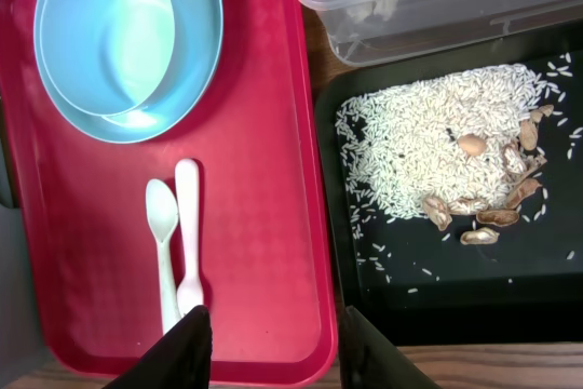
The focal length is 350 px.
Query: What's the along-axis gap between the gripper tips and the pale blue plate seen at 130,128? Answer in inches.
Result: Around 9.2 in.
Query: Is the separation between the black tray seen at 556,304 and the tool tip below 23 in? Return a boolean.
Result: True
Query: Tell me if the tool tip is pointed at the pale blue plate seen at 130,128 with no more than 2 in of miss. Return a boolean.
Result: False
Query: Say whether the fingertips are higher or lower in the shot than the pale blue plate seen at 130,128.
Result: Lower.
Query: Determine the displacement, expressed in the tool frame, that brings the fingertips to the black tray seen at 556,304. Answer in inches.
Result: 7.7 in to the right; 3.9 in down; 4.6 in forward.
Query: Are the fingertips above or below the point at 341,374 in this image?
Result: Above.
